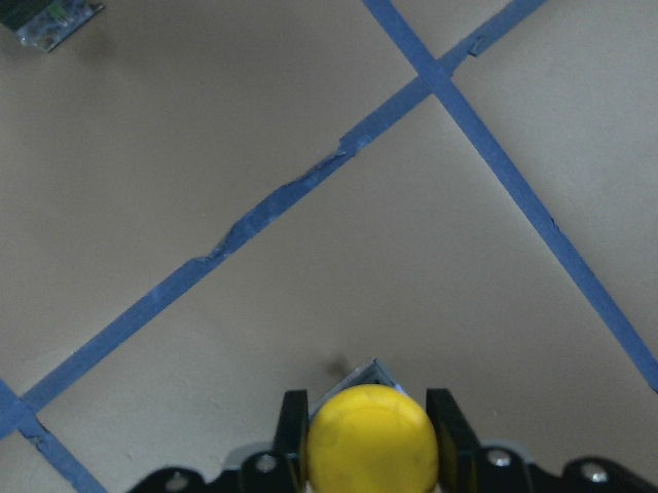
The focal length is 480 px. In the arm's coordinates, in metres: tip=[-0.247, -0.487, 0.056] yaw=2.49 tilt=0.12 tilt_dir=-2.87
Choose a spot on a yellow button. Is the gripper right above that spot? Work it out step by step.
Yellow button: pixel (370, 452)
Spot straight below the gripper: (366, 418)
Gap right in the image ≈ -0.002 m
Gap up in the image ≈ 0.001 m
Image right, in the arm's axes = (cos(yaw), sin(yaw)) = (cos(2.49), sin(2.49)) = (-0.795, 0.606)
Image up, in the arm's axes = (-sin(yaw), cos(yaw)) = (-0.606, -0.795)
Move = gap right * image right + gap up * image up = -0.002 * (-0.795, 0.606) + 0.001 * (-0.606, -0.795) = (0.001, -0.002) m
Target = tip + move = (-0.247, -0.487) + (0.001, -0.002) = (-0.246, -0.489) m
Distance to move = sqrt(0.001^2 + (-0.002)^2) = 0.002 m
Lined up (within 0.02 m)? 0.002 < 0.02, so yes
